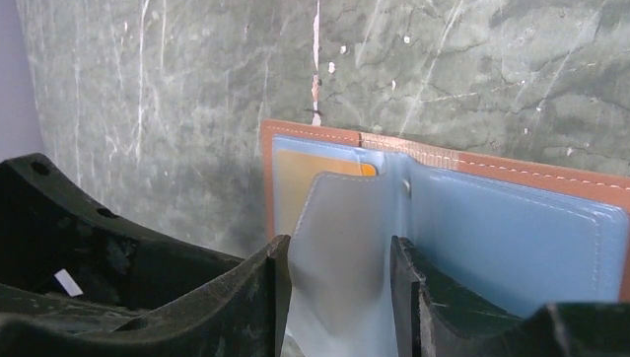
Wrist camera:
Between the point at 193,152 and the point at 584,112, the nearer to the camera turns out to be the point at 584,112.
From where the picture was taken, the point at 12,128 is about 21.5 inches away.
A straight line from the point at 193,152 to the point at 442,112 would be 6.8 inches long.
